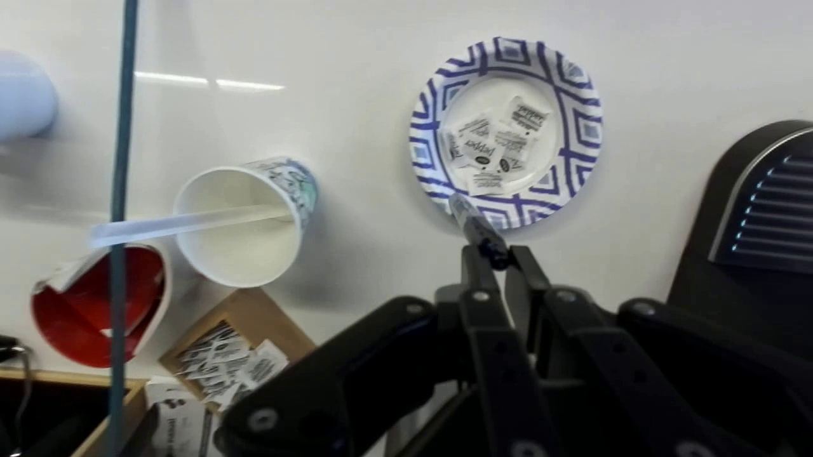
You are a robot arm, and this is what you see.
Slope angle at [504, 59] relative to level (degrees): 46
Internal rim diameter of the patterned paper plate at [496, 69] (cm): 13.6
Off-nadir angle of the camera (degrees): 19
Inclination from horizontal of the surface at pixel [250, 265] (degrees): 59
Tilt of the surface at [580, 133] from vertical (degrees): 44
